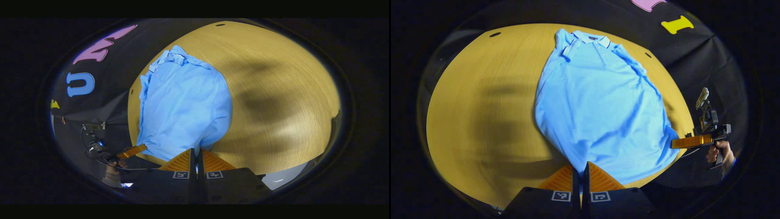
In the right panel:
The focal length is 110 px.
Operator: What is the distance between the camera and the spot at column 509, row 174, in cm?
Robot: about 10.1 cm
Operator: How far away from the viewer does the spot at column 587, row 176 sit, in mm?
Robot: about 96 mm
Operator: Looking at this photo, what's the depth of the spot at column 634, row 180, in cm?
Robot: about 15.3 cm
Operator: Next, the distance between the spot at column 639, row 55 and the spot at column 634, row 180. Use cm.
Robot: about 60.2 cm
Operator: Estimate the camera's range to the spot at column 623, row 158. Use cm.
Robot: about 16.5 cm
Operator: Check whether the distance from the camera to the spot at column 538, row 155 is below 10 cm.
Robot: no
